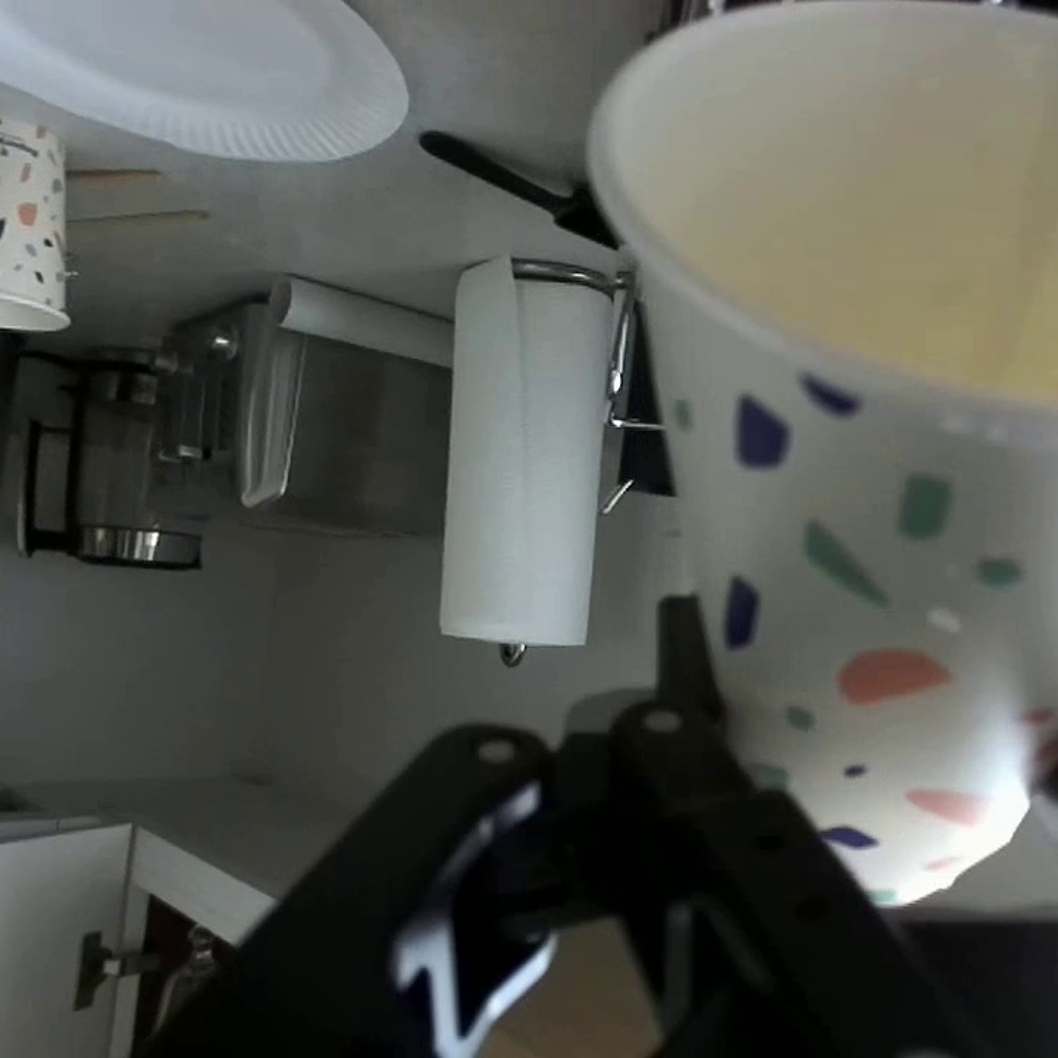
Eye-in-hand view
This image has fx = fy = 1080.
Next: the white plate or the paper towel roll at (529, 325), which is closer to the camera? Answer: white plate
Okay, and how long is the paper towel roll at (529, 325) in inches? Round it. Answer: 11
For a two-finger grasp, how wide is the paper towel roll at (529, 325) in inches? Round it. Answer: 4
